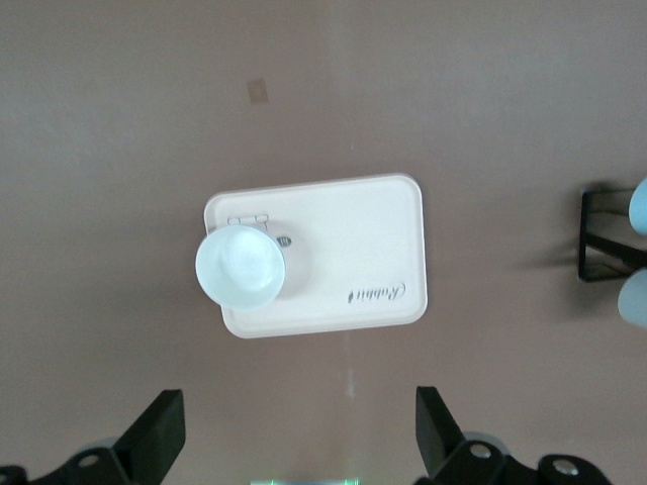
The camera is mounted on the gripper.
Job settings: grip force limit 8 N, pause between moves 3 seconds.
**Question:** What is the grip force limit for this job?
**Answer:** The grip force limit is 8 N.

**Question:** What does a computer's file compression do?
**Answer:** It makes files take up less storage space by encoding their data more efficiently.

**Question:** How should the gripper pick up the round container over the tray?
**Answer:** Gently, by its rim, keeping it level.

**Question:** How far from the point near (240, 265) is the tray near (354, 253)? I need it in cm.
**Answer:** Around 16.5 centimetres.

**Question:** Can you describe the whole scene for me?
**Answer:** A camera looks down on a plain brownish-grey surface with a white rectangular tray in the middle and a round, pale container over its left side. At the right edge there is a black frame with two light blue rounded objects. Dark gripper parts show along the bottom.

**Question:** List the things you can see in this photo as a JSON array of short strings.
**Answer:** ["white rectangular tray", "round white container", "black frame", "two light blue rounded objects", "black gripper parts", "plain tabletop"]

